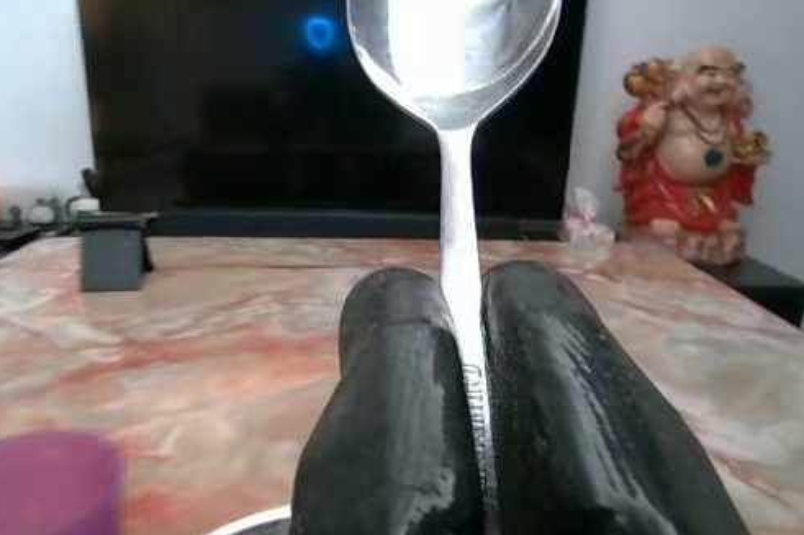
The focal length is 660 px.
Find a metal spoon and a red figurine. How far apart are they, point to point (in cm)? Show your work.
Metal spoon: at (457, 7), depth ~ 12.5 cm
Red figurine: at (690, 146), depth ~ 121.1 cm
Difference across the image ~ 61.8 cm
Depth difference = 121.1 - 12.5 = 108.6 cm
Distance = sqrt(difference across the image**2 + depth difference**2) = sqrt(61.8**2 + 108.6**2) = 125.0 cm
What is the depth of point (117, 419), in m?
0.403
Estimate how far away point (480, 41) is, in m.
0.124
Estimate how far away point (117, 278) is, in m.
0.640
